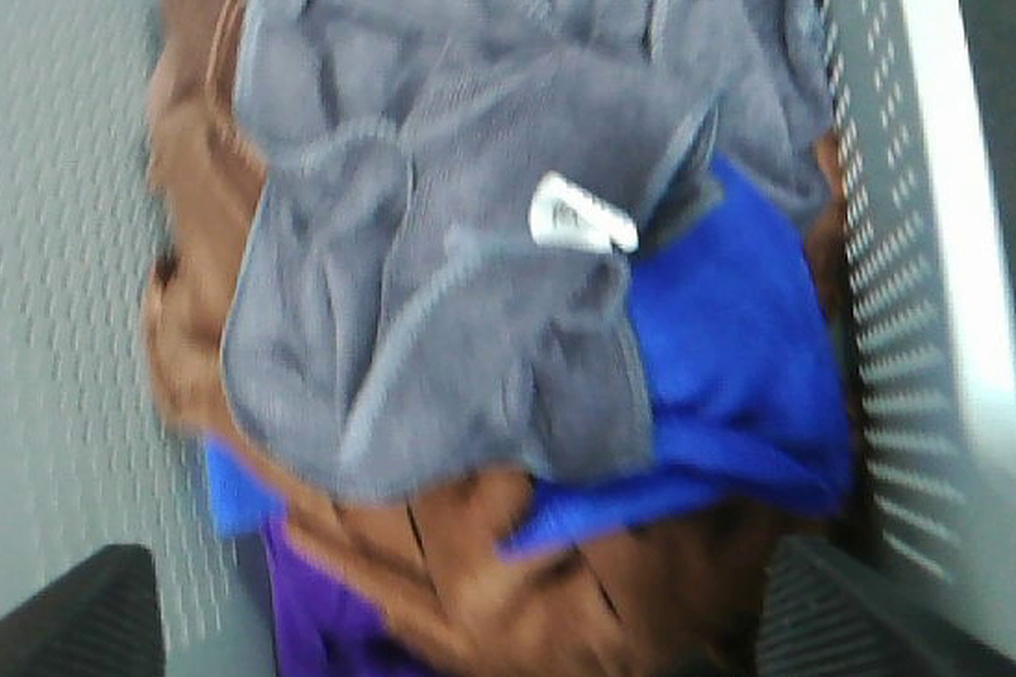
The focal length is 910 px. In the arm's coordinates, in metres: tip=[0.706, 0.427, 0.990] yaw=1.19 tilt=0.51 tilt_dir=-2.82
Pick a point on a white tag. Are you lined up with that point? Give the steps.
White tag: at (567, 217)
Going straight down, the gripper lands at: (635, 478)
Error right in the image ≈ -0.012 m
Error up in the image ≈ 0.074 m
Image right, in the arm's axes = (cos(yaw), sin(yaw)) = (cos(1.19), sin(1.19)) = (0.372, 0.928)
Image up, in the arm's axes = (-sin(yaw), cos(yaw)) = (-0.928, 0.372)
Move = error right × image right + error up × image up = -0.012 × (0.372, 0.928) + 0.074 × (-0.928, 0.372) = (-0.073, 0.016) m
Goal = tip + move = (0.706, 0.427) + (-0.073, 0.016) = (0.633, 0.443) m
Length of the move = √((-0.073)² + 0.016²) = 0.075 m
Lined up (within 0.02 m)? 0.075 ≥ 0.02, so no
